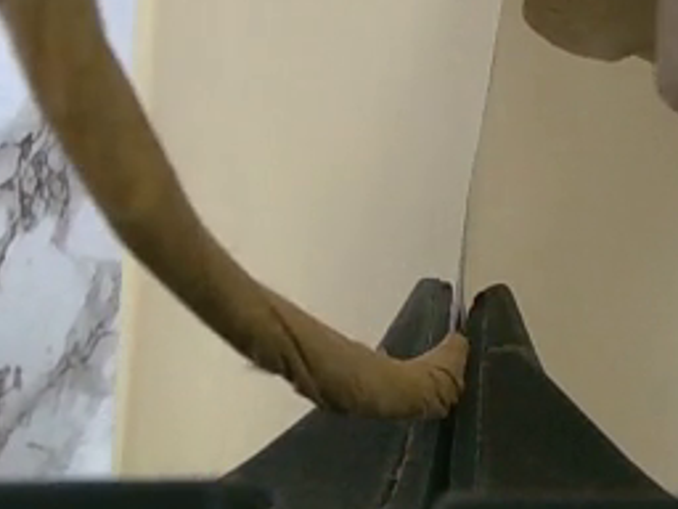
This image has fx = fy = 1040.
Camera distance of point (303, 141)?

8 inches

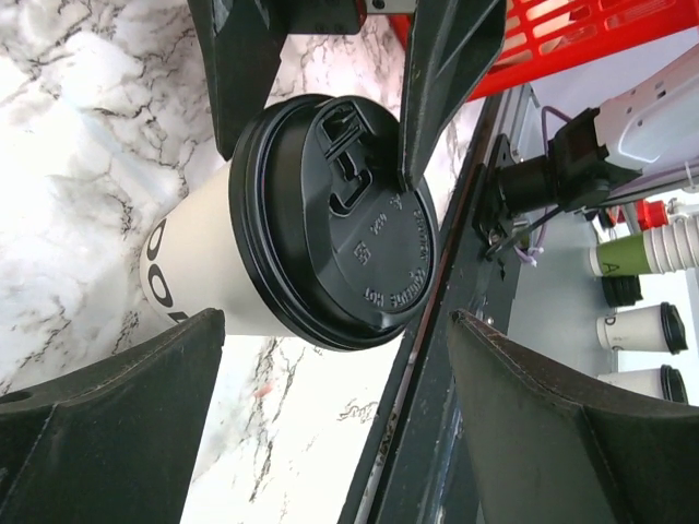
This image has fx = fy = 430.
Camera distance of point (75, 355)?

7 inches

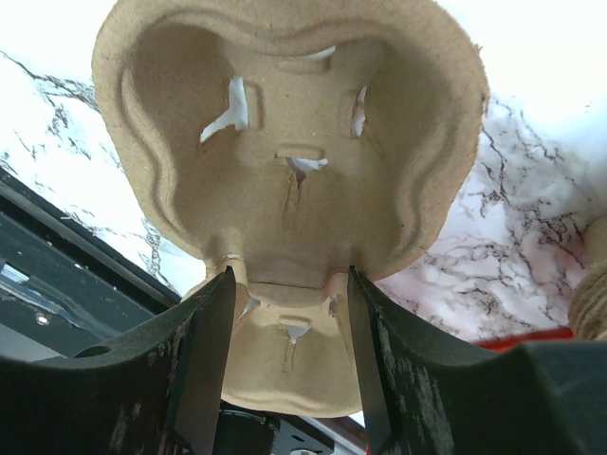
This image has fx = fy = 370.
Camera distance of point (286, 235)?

6 inches

